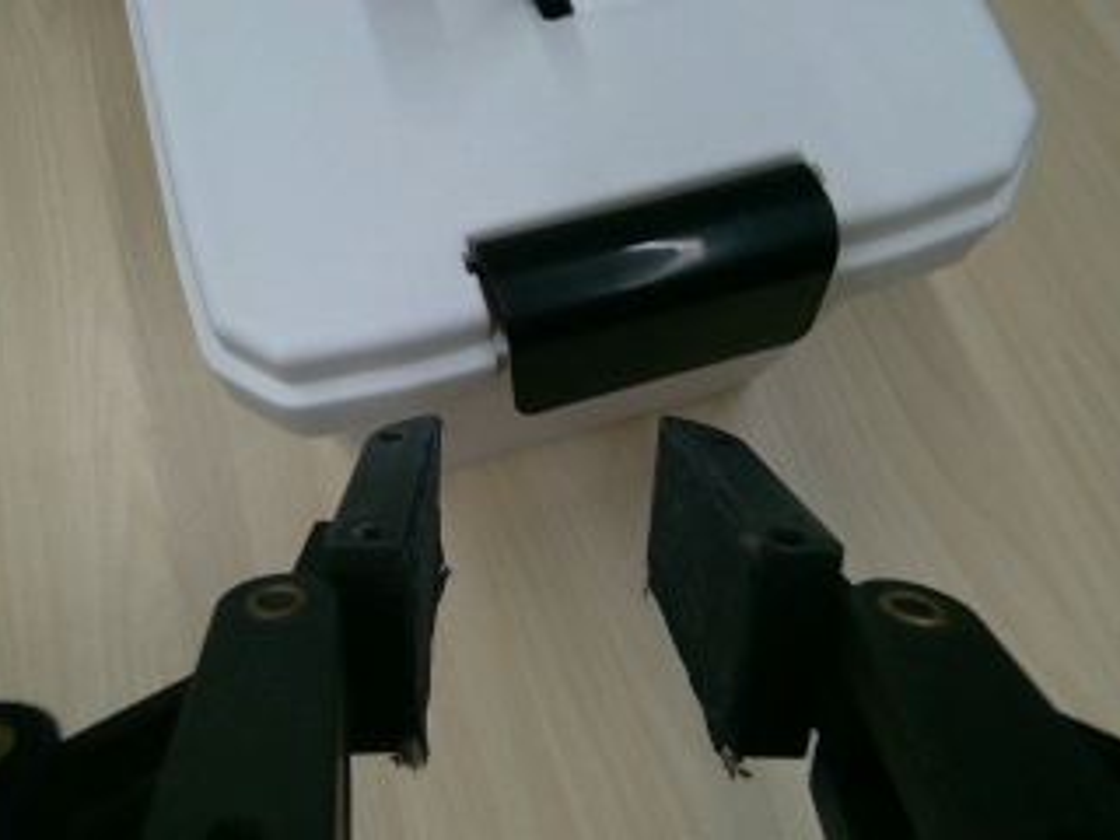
Q1. Someone meant to say 'the left one' of the lid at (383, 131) and the black latch, as the camera sees them, but said 'the right one' by mistake. Which did they intend, the lid or the black latch?
A1. The lid

Q2. Poking the black latch so it drifts toward the lid: left or right side, as the camera sees it?
A2. Right

Q3. If the photo is revealed on screen with an upward wipe, which of the black latch or the lid shows up first?
A3. The black latch

